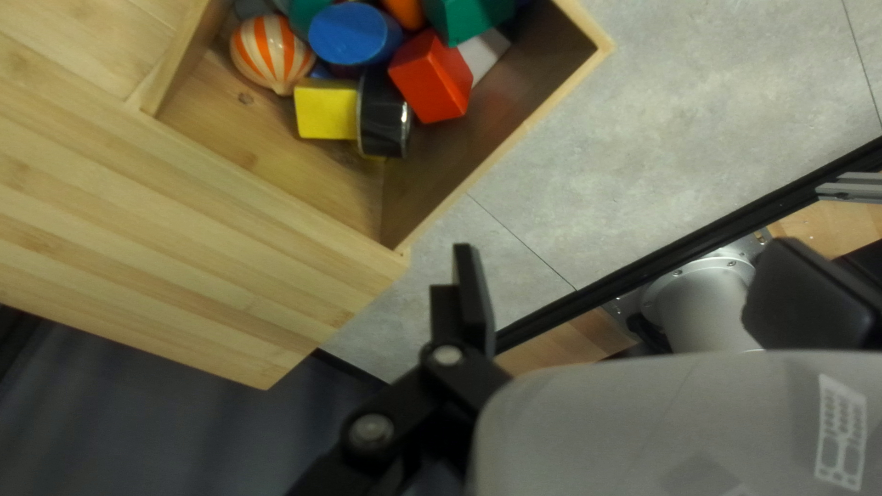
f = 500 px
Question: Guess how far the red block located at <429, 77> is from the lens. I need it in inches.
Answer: Around 10.7 in.

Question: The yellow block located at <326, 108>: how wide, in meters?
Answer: 0.037 m wide.

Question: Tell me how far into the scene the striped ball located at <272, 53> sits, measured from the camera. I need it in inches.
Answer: I'd say 11.7 in.

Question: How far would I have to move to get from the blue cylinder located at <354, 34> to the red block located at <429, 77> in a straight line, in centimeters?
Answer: approx 4.6 cm

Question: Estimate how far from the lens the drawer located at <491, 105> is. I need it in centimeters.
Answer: Depth: 28.6 cm.

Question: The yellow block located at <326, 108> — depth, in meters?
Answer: 0.310 m or so.

